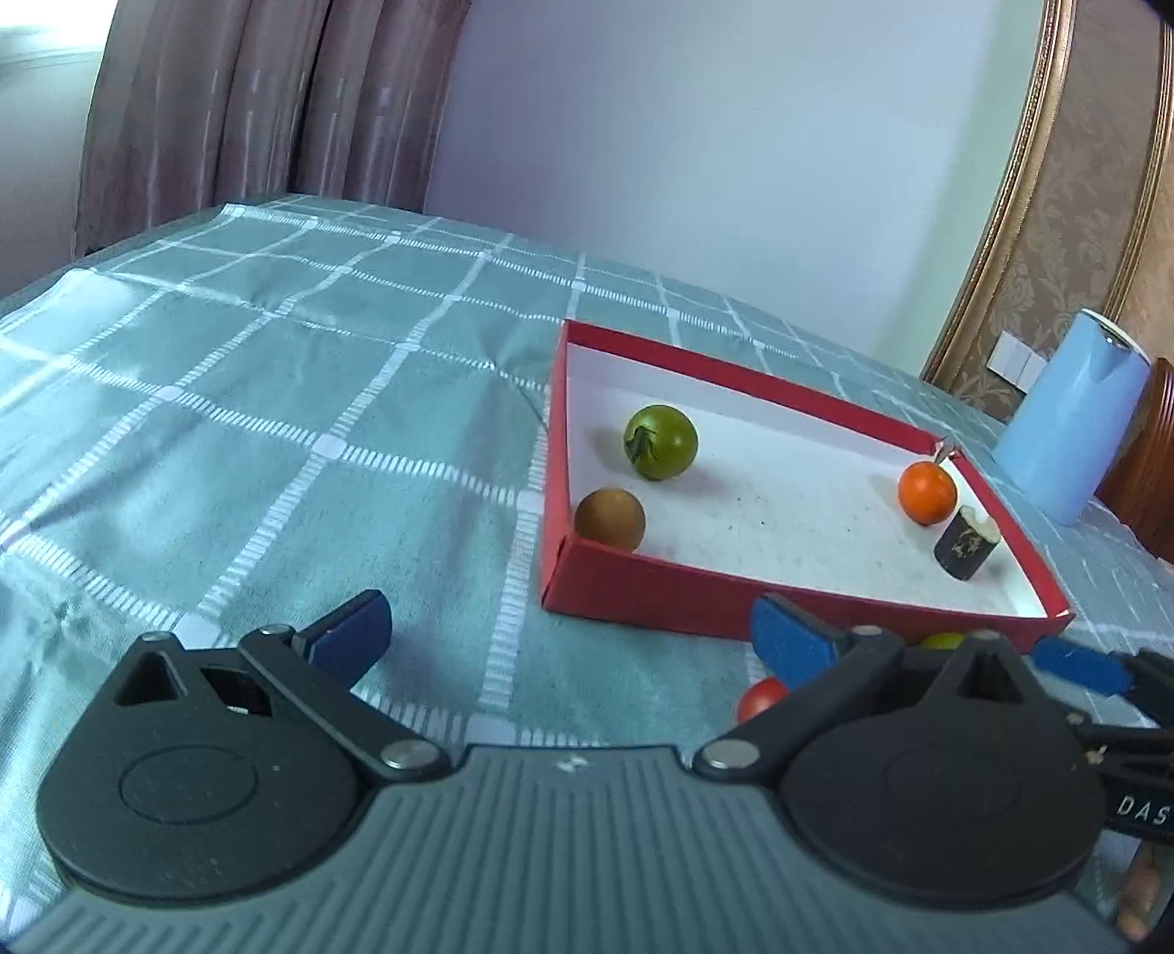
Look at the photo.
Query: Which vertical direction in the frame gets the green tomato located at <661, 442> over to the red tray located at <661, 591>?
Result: down
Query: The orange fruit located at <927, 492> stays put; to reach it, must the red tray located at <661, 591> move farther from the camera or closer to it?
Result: farther
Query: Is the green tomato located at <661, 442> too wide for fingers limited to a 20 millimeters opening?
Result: Yes.
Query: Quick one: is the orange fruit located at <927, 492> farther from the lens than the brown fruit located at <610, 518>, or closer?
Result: farther
